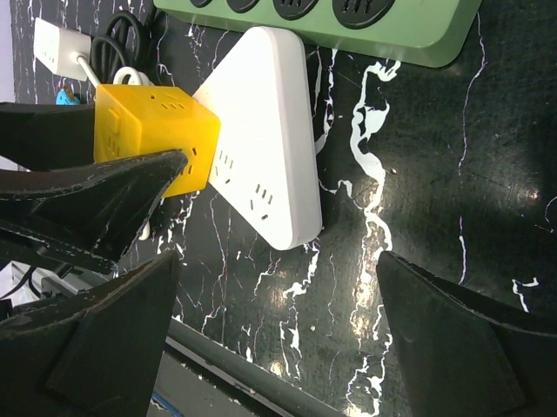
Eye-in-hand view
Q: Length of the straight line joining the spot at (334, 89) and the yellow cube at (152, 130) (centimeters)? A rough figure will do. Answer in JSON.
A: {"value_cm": 12}
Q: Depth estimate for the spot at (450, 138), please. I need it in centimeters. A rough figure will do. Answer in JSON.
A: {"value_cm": 18}
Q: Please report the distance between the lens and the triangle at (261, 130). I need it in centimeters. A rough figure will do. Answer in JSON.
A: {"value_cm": 21}
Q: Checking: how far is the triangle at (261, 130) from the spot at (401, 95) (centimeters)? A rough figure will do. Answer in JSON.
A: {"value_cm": 8}
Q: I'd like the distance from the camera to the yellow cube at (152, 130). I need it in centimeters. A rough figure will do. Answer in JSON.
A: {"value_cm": 20}
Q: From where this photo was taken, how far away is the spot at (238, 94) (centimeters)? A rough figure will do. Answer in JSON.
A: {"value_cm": 21}
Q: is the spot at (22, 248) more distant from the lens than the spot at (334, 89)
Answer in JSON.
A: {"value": false}
